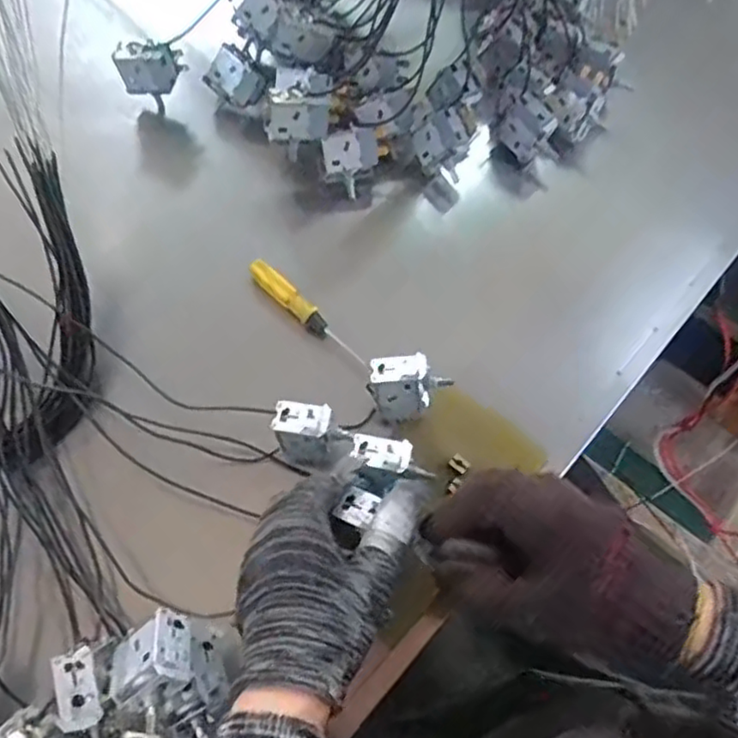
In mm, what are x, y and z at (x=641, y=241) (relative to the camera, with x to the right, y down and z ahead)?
(506, -237, 1275)

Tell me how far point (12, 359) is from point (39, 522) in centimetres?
11.2

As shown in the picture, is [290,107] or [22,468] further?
[290,107]

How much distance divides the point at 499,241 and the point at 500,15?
0.20 m

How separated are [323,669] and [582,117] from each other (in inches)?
19.15

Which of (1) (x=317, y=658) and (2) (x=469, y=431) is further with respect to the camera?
(2) (x=469, y=431)

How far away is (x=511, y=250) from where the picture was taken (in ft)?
2.25

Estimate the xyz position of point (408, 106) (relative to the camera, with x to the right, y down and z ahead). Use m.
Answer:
(0.033, -0.221, 0.579)

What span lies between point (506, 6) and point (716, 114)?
0.51m

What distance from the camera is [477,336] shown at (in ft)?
2.51

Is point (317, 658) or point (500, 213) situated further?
point (500, 213)

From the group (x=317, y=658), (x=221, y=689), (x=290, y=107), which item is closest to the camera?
(x=317, y=658)

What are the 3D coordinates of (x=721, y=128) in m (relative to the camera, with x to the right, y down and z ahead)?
(0.503, -0.343, 0.980)

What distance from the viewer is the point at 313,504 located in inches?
15.24

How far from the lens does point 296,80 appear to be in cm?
54.7

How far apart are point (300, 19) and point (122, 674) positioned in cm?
48.4

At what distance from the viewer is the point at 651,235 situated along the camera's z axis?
49.58 inches

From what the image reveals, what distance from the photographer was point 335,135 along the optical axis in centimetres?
55.3

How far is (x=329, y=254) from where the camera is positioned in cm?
68.0

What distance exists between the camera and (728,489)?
1.12 metres

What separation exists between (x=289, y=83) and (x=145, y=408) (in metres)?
0.28

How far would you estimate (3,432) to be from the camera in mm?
466

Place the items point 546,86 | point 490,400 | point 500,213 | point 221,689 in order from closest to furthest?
point 221,689 < point 546,86 < point 500,213 < point 490,400
